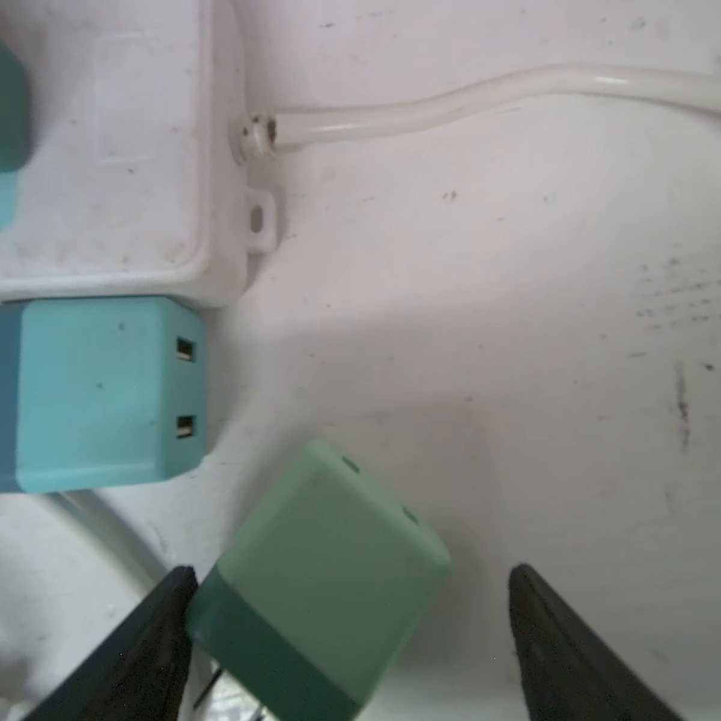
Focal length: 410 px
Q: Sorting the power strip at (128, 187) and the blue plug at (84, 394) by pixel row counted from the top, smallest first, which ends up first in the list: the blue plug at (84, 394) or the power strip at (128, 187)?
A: the power strip
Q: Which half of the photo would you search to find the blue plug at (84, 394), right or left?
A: left
